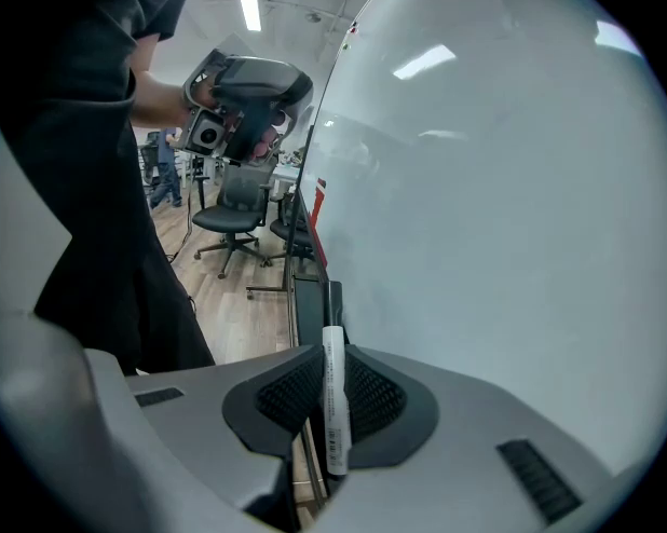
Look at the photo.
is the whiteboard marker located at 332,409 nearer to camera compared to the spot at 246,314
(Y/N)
Y
